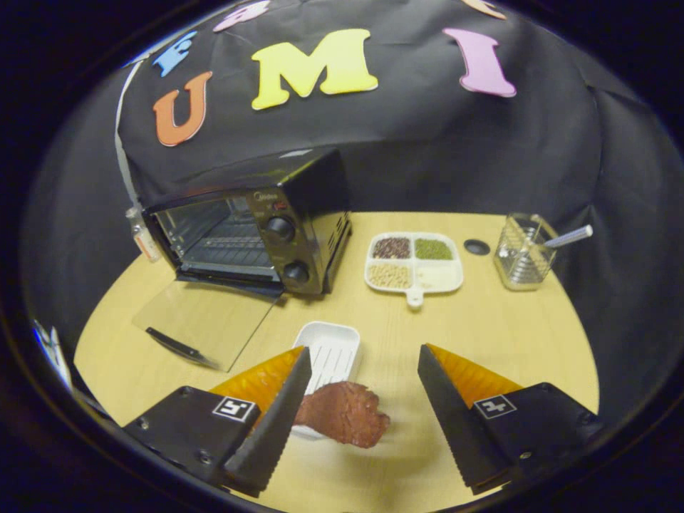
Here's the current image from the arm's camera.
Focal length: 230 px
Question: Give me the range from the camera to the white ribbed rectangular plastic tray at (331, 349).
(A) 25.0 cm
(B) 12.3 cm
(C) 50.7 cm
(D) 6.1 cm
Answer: A

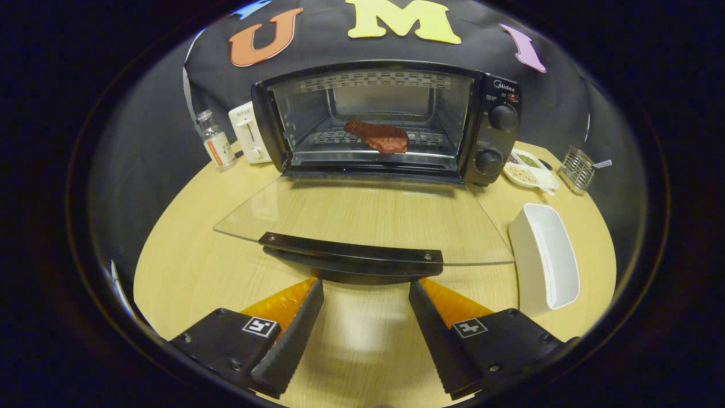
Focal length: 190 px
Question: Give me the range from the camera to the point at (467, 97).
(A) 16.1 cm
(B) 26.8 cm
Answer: A

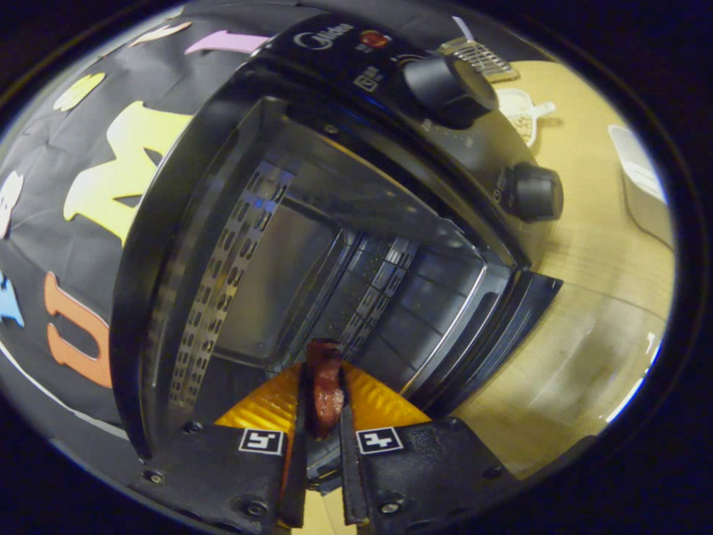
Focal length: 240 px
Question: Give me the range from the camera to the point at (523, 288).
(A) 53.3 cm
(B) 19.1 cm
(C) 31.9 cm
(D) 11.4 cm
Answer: D

